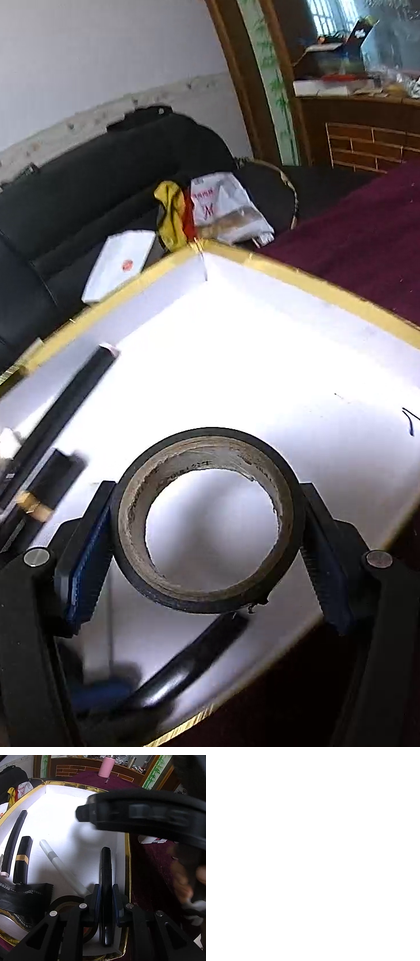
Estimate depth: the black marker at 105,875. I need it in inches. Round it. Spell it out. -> five inches
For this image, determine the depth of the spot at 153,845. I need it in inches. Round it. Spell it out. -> nine inches
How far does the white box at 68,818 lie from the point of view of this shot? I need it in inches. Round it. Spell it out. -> seven inches
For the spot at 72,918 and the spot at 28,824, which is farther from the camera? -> the spot at 28,824
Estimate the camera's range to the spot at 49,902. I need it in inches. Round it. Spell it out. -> four inches
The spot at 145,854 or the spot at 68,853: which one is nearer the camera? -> the spot at 68,853
